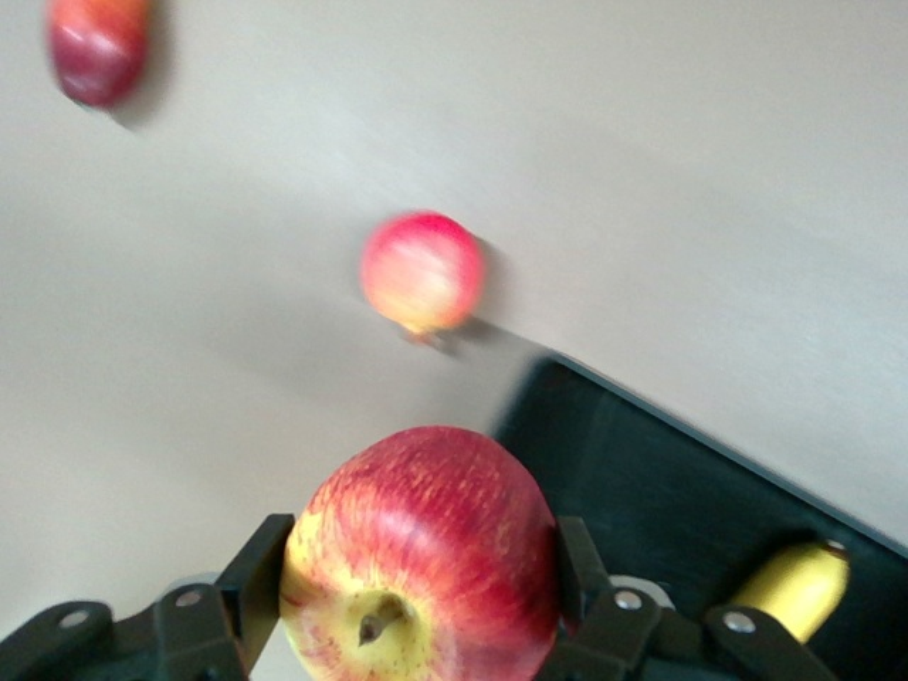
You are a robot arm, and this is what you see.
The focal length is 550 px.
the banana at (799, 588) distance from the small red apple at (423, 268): 11.8 inches.
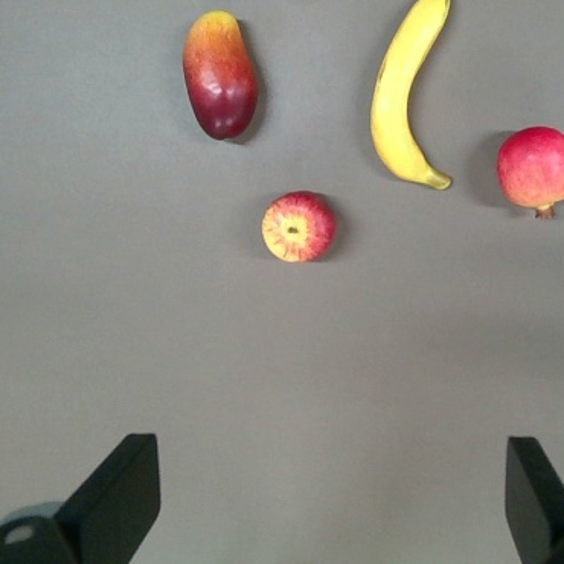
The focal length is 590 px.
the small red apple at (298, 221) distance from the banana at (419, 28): 8.6 inches.
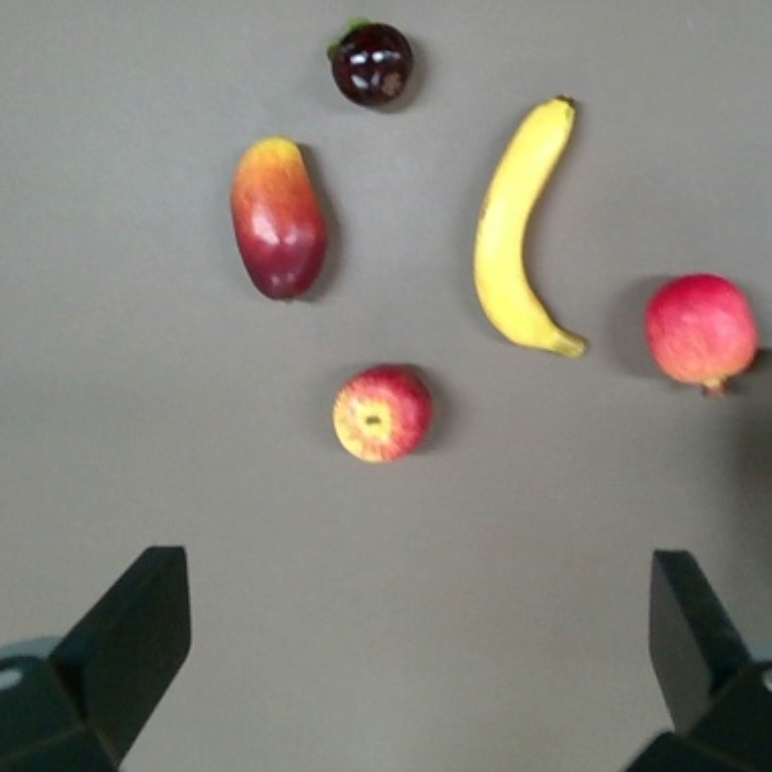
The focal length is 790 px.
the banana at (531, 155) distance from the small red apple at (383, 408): 8.3 inches.
